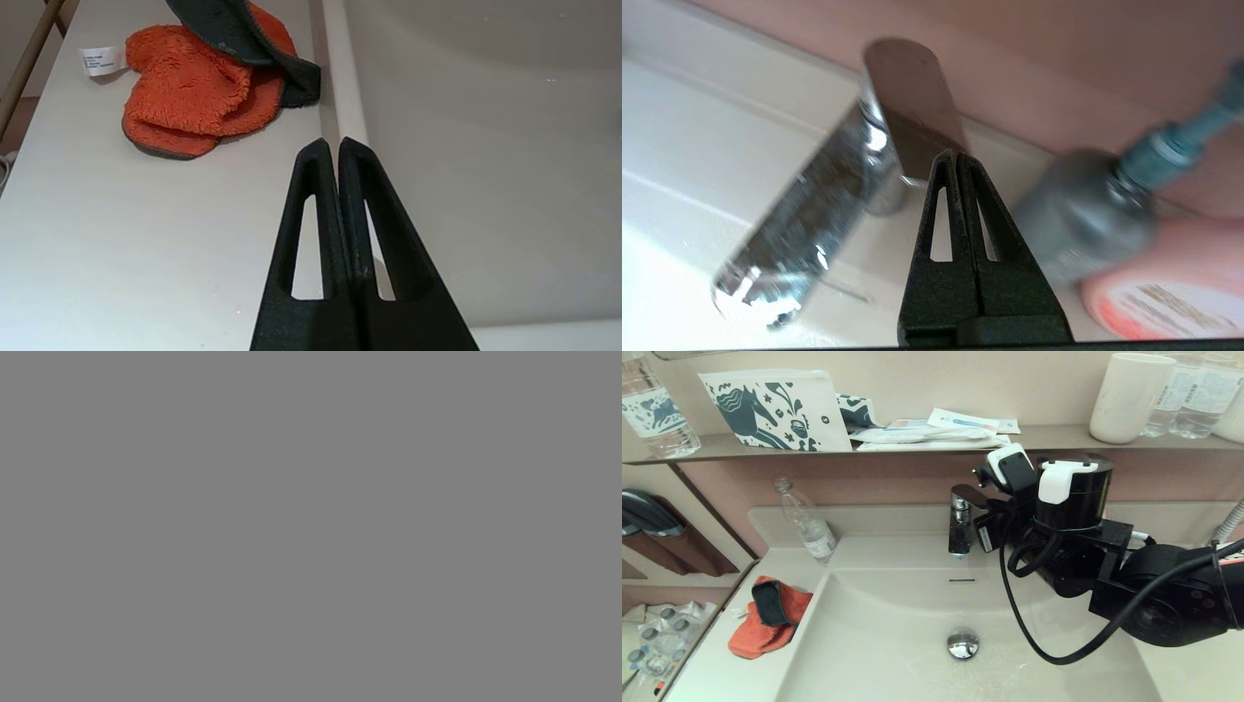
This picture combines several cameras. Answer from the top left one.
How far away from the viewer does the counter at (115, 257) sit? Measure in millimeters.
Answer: I'd say 285 millimeters.
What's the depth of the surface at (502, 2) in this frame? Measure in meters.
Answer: Its depth is about 0.436 meters.
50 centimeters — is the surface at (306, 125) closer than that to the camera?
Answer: yes
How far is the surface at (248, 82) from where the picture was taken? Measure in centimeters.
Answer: Around 32.6 centimeters.
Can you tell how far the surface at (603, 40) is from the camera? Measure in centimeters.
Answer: Depth: 45.7 centimeters.
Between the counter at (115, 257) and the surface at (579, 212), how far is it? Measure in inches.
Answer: Looks like 13.1 inches.
